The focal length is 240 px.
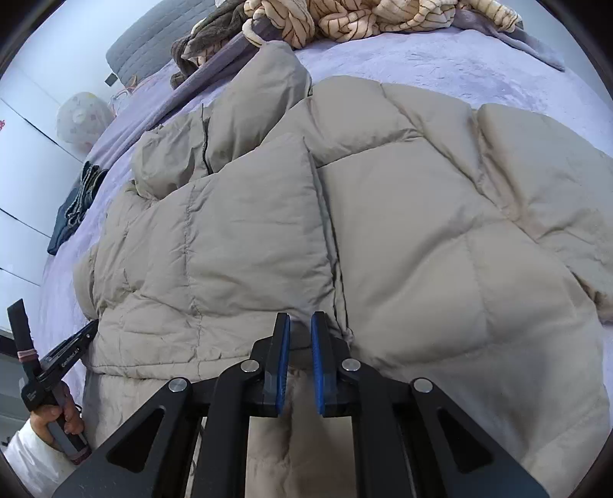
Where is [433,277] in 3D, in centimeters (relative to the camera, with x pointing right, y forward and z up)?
(5.6, 8.9, -0.7)

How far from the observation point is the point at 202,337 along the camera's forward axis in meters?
0.133

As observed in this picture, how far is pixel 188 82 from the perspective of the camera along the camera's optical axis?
12.97 inches

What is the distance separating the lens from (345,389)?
0.069m

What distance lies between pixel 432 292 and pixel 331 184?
3.14 inches

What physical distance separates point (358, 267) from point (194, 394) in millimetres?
86

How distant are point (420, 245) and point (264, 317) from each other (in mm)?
84

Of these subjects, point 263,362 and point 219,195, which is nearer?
point 263,362

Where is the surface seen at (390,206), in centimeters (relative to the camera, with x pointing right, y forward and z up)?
(4.4, 10.9, 2.7)

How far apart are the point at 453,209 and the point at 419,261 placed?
3.3 cm

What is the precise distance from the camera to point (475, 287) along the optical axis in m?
0.079

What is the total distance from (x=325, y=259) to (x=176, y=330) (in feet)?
0.359

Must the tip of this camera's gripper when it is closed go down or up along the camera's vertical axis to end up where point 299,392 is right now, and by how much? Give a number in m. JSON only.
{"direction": "down", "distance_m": 0.028}

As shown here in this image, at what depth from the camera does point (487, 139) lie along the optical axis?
9.2 centimetres

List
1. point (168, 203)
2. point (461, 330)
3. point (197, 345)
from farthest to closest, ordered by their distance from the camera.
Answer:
point (168, 203), point (197, 345), point (461, 330)

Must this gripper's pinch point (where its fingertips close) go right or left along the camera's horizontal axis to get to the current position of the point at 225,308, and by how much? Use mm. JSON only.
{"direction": "left", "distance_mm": 44}

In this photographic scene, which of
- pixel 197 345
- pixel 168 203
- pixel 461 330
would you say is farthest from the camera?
pixel 168 203

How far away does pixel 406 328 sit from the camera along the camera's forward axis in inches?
3.42

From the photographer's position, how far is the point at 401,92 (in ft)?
0.450

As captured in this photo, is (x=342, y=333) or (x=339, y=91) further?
(x=339, y=91)

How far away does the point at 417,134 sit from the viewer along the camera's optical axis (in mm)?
115

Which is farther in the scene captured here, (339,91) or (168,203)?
(168,203)

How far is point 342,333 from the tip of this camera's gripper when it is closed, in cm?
3.0

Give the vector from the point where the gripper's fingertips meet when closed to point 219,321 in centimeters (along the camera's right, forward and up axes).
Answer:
(-4.9, 0.3, 0.1)

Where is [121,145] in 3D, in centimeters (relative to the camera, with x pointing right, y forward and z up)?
(-48.0, 44.1, 31.0)

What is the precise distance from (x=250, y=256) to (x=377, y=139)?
10.1 cm

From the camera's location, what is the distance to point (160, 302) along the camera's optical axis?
151 millimetres
